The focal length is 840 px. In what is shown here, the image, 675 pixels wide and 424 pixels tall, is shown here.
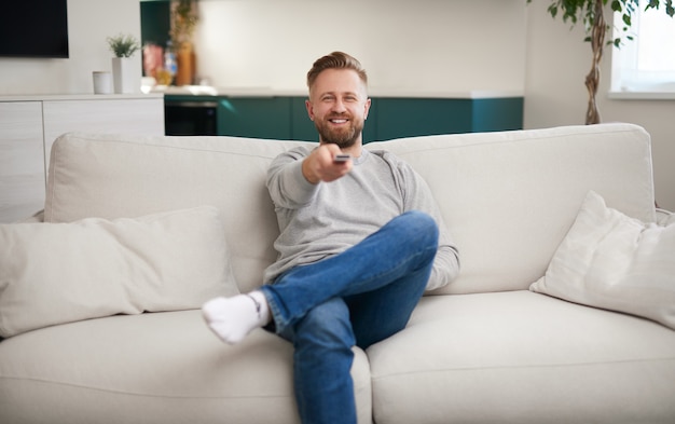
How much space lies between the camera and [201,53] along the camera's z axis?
22.4 ft

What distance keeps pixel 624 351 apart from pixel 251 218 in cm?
107

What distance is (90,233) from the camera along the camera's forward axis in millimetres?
2191

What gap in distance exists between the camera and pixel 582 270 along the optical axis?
2334mm

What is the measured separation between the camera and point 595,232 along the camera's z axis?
241cm

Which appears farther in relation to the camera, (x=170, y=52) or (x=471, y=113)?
(x=170, y=52)

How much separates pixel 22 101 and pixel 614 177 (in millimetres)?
2966

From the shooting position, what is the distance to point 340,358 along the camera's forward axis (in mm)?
1790

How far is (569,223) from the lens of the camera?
2.53 meters

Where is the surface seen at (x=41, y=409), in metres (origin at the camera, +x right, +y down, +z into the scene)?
(-0.66, 0.44, 1.88)

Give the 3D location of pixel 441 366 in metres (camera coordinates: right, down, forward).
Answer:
(0.24, 0.36, 1.97)

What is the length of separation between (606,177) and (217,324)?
1.39 meters

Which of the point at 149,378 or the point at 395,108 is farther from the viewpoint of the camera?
the point at 395,108

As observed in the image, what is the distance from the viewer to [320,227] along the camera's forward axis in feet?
7.28

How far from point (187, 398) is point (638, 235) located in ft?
4.33

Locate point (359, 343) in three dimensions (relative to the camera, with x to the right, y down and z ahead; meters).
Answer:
(0.05, 0.33, 2.08)

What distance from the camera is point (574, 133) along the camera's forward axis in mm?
2621

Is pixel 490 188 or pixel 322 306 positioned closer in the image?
pixel 322 306

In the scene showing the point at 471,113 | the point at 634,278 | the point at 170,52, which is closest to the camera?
the point at 634,278

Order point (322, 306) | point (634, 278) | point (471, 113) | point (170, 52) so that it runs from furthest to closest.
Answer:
point (170, 52)
point (471, 113)
point (634, 278)
point (322, 306)

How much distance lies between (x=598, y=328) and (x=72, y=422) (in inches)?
50.5

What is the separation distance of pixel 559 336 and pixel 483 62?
3.44 metres

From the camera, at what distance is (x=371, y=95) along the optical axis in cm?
495
